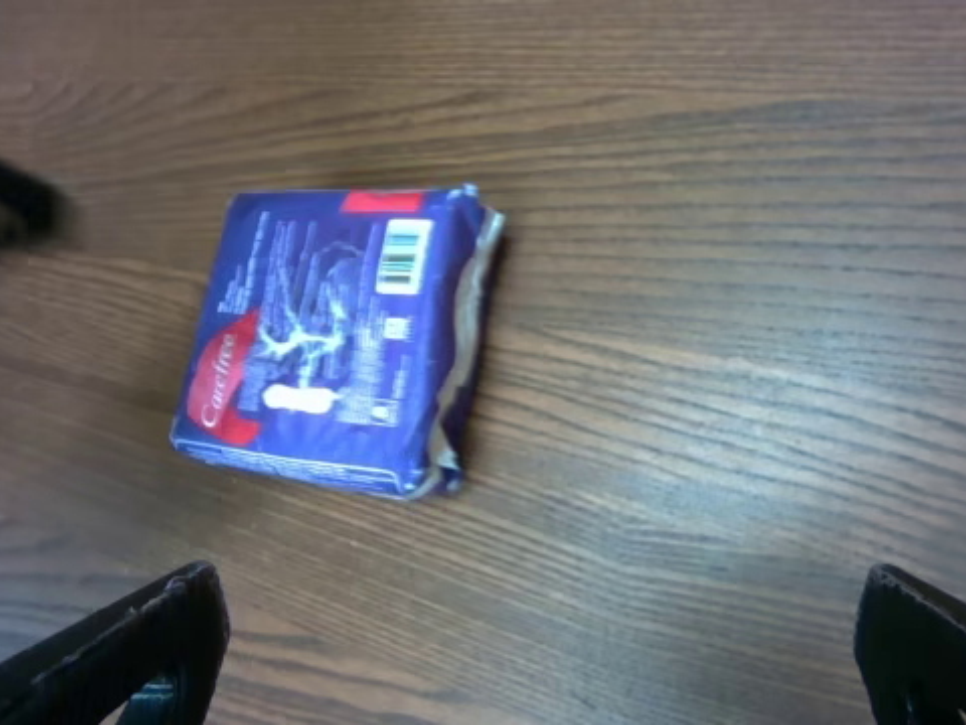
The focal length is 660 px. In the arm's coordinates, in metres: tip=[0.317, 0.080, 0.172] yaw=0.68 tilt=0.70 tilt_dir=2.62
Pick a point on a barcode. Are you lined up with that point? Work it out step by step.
Barcode: pixel (407, 234)
Spot straight below the gripper: (671, 537)
Error right in the image ~ -0.097 m
Error up in the image ~ 0.121 m
Image right, in the arm's axes = (cos(yaw), sin(yaw)) = (cos(0.68), sin(0.68)) = (0.778, 0.629)
Image up, in the arm's axes = (-sin(yaw), cos(yaw)) = (-0.629, 0.778)
Move = error right * image right + error up * image up = -0.097 * (0.778, 0.629) + 0.121 * (-0.629, 0.778) = (-0.152, 0.033) m
New position = tip + move = (0.317, 0.080) + (-0.152, 0.033) = (0.165, 0.113) m
Distance to move = sqrt((-0.152)**2 + 0.033**2) = 0.156 m
Lined up (within 0.02 m)? 0.156 >= 0.02, so no
